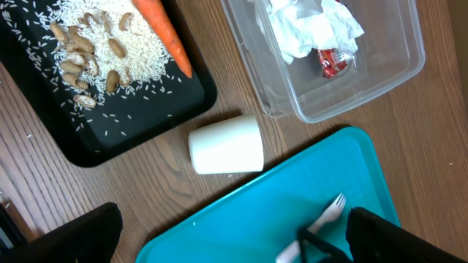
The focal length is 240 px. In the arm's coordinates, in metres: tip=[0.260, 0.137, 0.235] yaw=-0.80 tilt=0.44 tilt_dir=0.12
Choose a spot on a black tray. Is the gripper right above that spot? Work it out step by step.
Black tray: pixel (159, 113)
Where the gripper would land: (186, 141)
Error right in the image ≈ -0.033 m
Error up in the image ≈ 0.033 m
Image right, in the arm's axes = (cos(yaw), sin(yaw)) = (cos(-0.80), sin(-0.80)) = (0.697, -0.717)
Image up, in the arm's axes = (-sin(yaw), cos(yaw)) = (0.717, 0.697)
Move = error right × image right + error up × image up = -0.033 × (0.697, -0.717) + 0.033 × (0.717, 0.697) = (0.001, 0.047) m
Goal = tip + move = (0.260, 0.137) + (0.001, 0.047) = (0.261, 0.184) m
Distance to move = √(0.001² + 0.047²) = 0.047 m
Lined up (within 0.02 m)? 0.047 ≥ 0.02, so no
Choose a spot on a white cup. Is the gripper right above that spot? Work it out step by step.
White cup: pixel (224, 143)
Where the gripper would land: (186, 141)
Error right in the image ≈ 0.041 m
Error up in the image ≈ 0.001 m
Image right, in the arm's axes = (cos(yaw), sin(yaw)) = (cos(-0.80), sin(-0.80)) = (0.697, -0.717)
Image up, in the arm's axes = (-sin(yaw), cos(yaw)) = (0.717, 0.697)
Move = error right × image right + error up × image up = 0.041 × (0.697, -0.717) + 0.001 × (0.717, 0.697) = (0.029, -0.029) m
Goal = tip + move = (0.260, 0.137) + (0.029, -0.029) = (0.289, 0.108) m
Distance to move = √(0.029² + (-0.029)²) = 0.041 m
Lined up (within 0.02 m)? 0.041 ≥ 0.02, so no
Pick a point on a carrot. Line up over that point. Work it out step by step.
Carrot: pixel (159, 28)
Where the gripper would land: (186, 141)
Error right in the image ≈ -0.031 m
Error up in the image ≈ 0.136 m
Image right, in the arm's axes = (cos(yaw), sin(yaw)) = (cos(-0.80), sin(-0.80)) = (0.697, -0.717)
Image up, in the arm's axes = (-sin(yaw), cos(yaw)) = (0.717, 0.697)
Move = error right × image right + error up × image up = -0.031 × (0.697, -0.717) + 0.136 × (0.717, 0.697) = (0.076, 0.117) m
Goal = tip + move = (0.260, 0.137) + (0.076, 0.117) = (0.336, 0.254) m
Distance to move = √(0.076² + 0.117²) = 0.140 m
Lined up before moving (within 0.02 m)? 0.140 ≥ 0.02, so no
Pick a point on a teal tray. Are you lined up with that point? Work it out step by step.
Teal tray: pixel (241, 230)
Where the gripper would land: (186, 141)
Error right in the image ≈ 0.085 m
Error up in the image ≈ -0.147 m
Image right, in the arm's axes = (cos(yaw), sin(yaw)) = (cos(-0.80), sin(-0.80)) = (0.697, -0.717)
Image up, in the arm's axes = (-sin(yaw), cos(yaw)) = (0.717, 0.697)
Move = error right × image right + error up × image up = 0.085 × (0.697, -0.717) + (-0.147) × (0.717, 0.697) = (-0.046, -0.163) m
Goal = tip + move = (0.260, 0.137) + (-0.046, -0.163) = (0.214, -0.026) m
Distance to move = √((-0.046)² + (-0.163)²) = 0.169 m
Lined up (within 0.02 m)? 0.169 ≥ 0.02, so no
